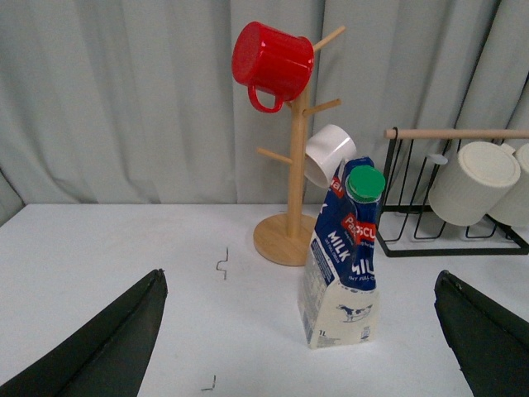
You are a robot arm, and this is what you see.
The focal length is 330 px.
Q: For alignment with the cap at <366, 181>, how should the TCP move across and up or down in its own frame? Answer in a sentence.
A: Move 3.0 inches right and 2.0 inches down.
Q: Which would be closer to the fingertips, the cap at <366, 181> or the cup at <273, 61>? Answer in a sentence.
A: The cap, it's closer.
